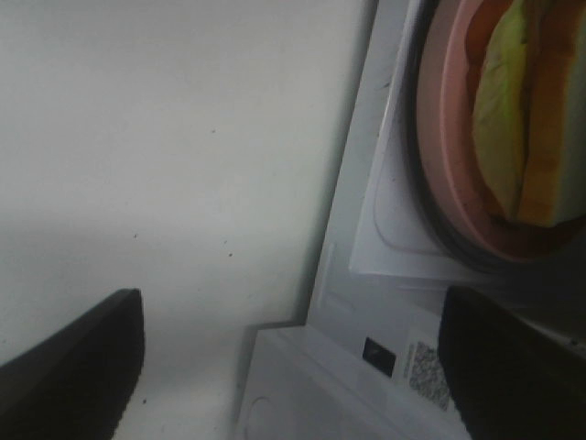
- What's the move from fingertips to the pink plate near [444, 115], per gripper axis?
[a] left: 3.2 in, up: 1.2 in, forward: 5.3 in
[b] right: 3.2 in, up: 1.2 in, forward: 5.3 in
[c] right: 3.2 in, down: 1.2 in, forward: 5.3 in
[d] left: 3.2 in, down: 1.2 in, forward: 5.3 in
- b
